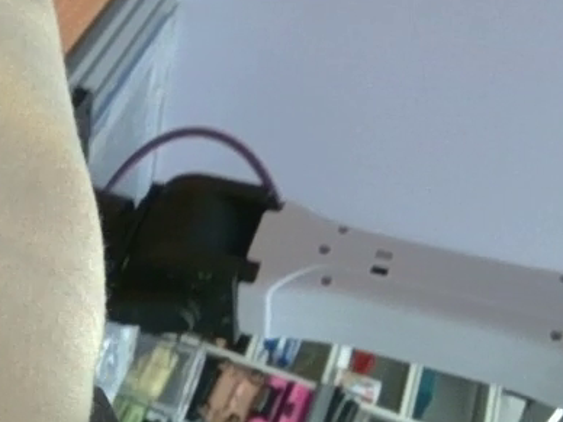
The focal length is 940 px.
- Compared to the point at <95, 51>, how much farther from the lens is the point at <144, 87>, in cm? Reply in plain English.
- That's about 15.0 cm.
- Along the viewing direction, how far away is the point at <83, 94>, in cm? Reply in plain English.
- 60.3 cm from the camera.
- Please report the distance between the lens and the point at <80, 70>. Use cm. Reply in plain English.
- 60.3 cm, roughly.
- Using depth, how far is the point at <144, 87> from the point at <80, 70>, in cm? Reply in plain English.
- My estimate is 16.9 cm.
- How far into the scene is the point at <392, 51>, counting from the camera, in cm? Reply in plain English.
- Maybe 79.7 cm.
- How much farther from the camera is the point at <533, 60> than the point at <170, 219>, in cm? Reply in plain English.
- Just about 25.9 cm.
